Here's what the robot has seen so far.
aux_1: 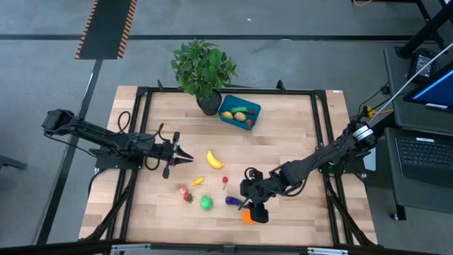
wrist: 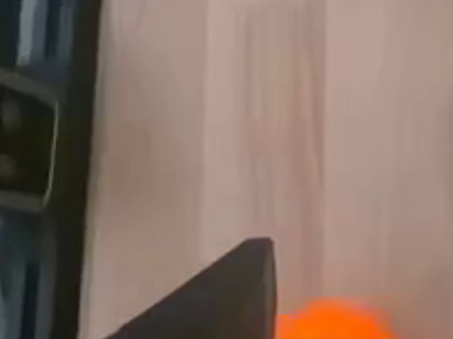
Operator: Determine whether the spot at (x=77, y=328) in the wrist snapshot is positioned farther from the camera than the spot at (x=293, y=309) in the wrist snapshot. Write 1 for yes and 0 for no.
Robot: 1
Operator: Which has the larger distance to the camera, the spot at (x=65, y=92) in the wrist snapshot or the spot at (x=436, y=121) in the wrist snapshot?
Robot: When the spot at (x=65, y=92) in the wrist snapshot and the spot at (x=436, y=121) in the wrist snapshot are compared by camera distance, the farther is the spot at (x=65, y=92) in the wrist snapshot.
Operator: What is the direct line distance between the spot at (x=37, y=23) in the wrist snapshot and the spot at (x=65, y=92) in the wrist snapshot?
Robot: The distance of the spot at (x=37, y=23) in the wrist snapshot from the spot at (x=65, y=92) in the wrist snapshot is about 3.6 cm.
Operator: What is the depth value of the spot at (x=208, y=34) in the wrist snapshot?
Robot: The camera sees the spot at (x=208, y=34) in the wrist snapshot at a depth of 27.9 cm.
